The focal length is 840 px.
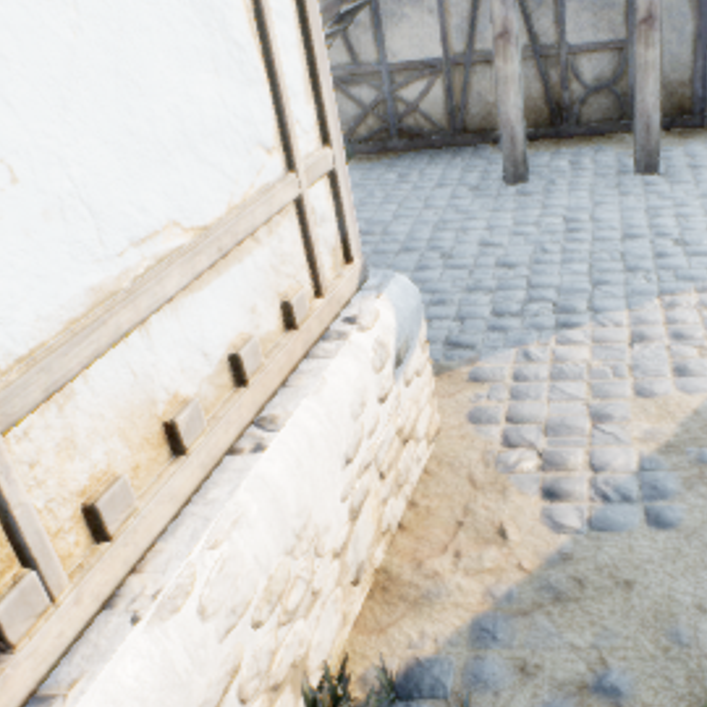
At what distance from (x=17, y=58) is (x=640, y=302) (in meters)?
4.71

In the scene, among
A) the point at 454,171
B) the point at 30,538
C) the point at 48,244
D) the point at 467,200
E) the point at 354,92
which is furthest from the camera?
the point at 354,92

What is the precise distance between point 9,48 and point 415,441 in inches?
107

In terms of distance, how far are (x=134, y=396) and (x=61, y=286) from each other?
43 cm

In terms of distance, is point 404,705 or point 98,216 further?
point 404,705

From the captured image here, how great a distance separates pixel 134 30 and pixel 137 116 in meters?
0.25

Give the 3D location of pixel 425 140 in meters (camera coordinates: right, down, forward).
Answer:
(0.99, -2.68, 10.98)

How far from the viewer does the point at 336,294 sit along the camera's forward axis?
4017 millimetres

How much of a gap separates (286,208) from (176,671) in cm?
199

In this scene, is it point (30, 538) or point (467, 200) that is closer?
point (30, 538)

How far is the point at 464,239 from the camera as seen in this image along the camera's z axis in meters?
7.76

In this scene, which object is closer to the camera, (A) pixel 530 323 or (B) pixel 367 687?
(B) pixel 367 687

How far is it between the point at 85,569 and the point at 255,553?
0.58 m

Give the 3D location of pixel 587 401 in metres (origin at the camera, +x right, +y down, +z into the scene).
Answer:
(1.41, 0.30, 4.85)

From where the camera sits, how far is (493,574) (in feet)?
12.0

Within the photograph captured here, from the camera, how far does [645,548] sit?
143 inches

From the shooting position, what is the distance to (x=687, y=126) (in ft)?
33.0

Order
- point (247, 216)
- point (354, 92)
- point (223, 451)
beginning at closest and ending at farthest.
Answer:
point (223, 451) → point (247, 216) → point (354, 92)

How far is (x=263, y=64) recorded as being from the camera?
11.4 feet

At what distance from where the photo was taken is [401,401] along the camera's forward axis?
13.7 ft

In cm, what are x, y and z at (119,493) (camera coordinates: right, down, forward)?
(-66, 42, 250)

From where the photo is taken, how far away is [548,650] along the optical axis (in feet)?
10.5

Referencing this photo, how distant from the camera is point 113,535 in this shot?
2477mm
